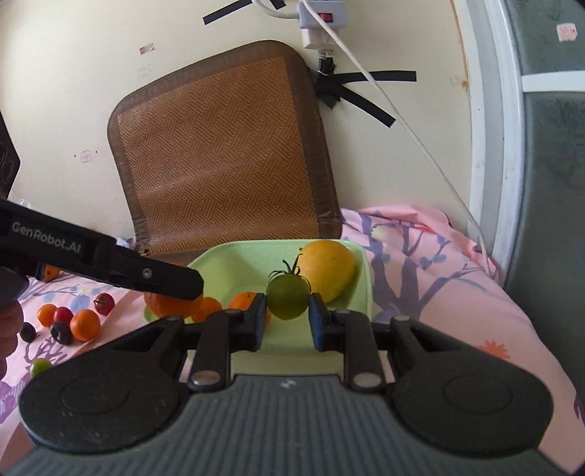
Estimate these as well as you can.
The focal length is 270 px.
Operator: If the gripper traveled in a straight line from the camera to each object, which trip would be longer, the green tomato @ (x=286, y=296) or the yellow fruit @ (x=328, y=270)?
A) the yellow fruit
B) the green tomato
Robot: A) the yellow fruit
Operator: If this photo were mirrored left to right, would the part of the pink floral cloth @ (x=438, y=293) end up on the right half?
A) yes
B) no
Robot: B) no
